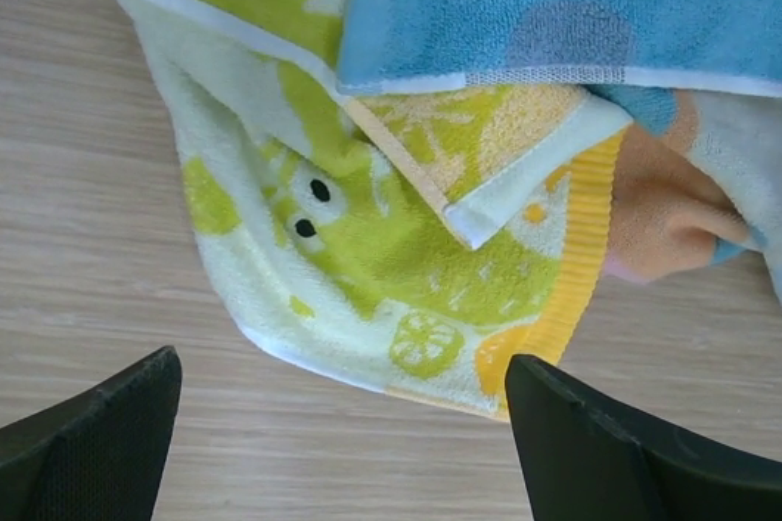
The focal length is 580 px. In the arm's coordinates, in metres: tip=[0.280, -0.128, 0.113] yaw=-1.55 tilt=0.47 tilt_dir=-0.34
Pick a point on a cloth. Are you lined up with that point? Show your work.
Cloth: pixel (335, 267)
Where the gripper would land: (312, 250)
Gap right in the picture ≈ 0.009 m
Gap up in the picture ≈ -0.008 m
Picture right, in the arm's axes = (cos(yaw), sin(yaw)) = (cos(-1.55), sin(-1.55)) = (0.021, -1.000)
Picture up, in the arm's axes = (-sin(yaw), cos(yaw)) = (1.000, 0.021)
Move = gap right · picture right + gap up · picture up = 0.009 · (0.021, -1.000) + (-0.008) · (1.000, 0.021) = (-0.008, -0.009) m
New position = tip + move = (0.280, -0.128) + (-0.008, -0.009) = (0.272, -0.137) m
Distance to move = √((-0.008)² + (-0.009)²) = 0.012 m
Lined up (within 0.02 m)? 0.012 < 0.02, so yes
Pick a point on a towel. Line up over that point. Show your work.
Towel: pixel (652, 24)
Where the gripper would land: (312, 250)
Gap right in the picture ≈ 0.118 m
Gap up in the picture ≈ 0.081 m
Picture right, in the arm's axes = (cos(yaw), sin(yaw)) = (cos(-1.55), sin(-1.55)) = (0.021, -1.000)
Picture up, in the arm's axes = (-sin(yaw), cos(yaw)) = (1.000, 0.021)
Move = gap right · picture right + gap up · picture up = 0.118 · (0.021, -1.000) + 0.081 · (1.000, 0.021) = (0.083, -0.116) m
New position = tip + move = (0.280, -0.128) + (0.083, -0.116) = (0.363, -0.244) m
Distance to move = √(0.083² + (-0.116)²) = 0.143 m
Lined up before the move (within 0.02 m)? 0.143 ≥ 0.02, so no
